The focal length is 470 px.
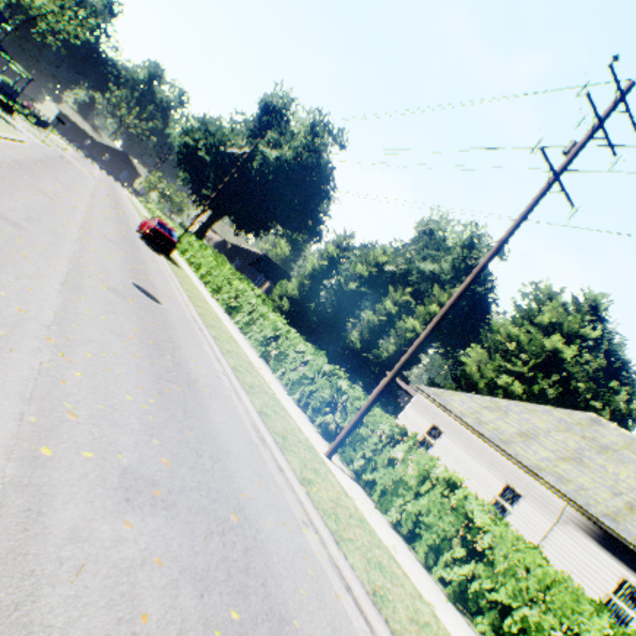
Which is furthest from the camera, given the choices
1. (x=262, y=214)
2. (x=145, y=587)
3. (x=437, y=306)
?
(x=262, y=214)

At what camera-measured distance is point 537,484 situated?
17.4 metres

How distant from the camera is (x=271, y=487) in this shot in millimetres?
7288

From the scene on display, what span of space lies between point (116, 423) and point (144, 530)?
70.8 inches

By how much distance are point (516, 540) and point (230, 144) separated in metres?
53.9

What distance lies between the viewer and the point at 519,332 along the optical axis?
166ft

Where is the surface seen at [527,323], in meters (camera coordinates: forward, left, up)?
(50.71, -22.98, -0.73)

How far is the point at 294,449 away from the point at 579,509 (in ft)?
38.4

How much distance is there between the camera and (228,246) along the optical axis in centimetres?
8029

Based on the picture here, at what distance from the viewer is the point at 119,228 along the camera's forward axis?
24.8m

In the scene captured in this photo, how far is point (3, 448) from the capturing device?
152 inches

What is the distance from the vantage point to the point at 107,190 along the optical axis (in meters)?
48.2

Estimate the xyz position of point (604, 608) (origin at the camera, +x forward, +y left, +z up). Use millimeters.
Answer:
(7262, -4702, -4777)

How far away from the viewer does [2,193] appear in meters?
12.4

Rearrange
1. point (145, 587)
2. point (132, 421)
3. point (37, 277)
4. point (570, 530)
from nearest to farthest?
point (145, 587) < point (132, 421) < point (37, 277) < point (570, 530)

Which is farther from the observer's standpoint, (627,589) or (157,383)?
(627,589)

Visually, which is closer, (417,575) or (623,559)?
(417,575)

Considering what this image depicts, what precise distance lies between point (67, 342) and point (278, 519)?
3885mm

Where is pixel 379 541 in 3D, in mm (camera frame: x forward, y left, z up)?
(8301, -1128, -4104)

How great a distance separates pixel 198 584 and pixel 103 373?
12.0ft

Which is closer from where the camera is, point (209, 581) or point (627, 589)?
point (209, 581)

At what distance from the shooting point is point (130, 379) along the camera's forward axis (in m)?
7.18

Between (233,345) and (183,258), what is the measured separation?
875 inches
